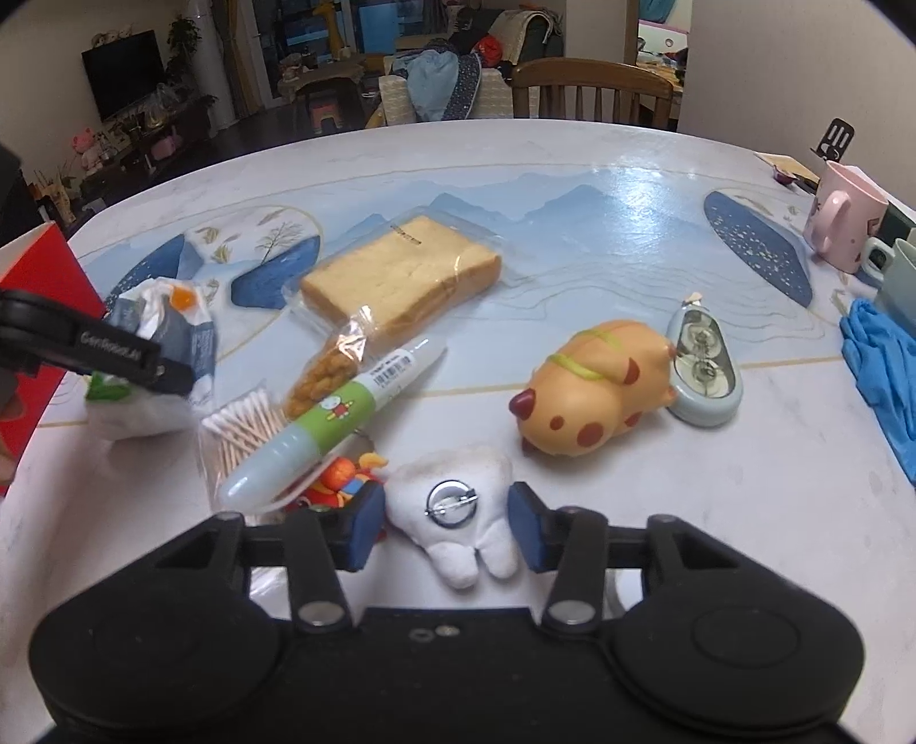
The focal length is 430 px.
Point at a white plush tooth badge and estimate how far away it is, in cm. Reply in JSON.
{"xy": [458, 504], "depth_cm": 14.2}
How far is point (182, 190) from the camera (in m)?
0.467
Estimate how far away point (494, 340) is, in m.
0.239
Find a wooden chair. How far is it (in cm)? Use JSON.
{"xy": [592, 74], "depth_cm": 81.2}
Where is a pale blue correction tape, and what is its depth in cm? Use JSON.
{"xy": [705, 361], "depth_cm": 20.2}
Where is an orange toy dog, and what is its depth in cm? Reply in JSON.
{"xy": [596, 390], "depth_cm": 16.4}
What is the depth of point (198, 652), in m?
0.042
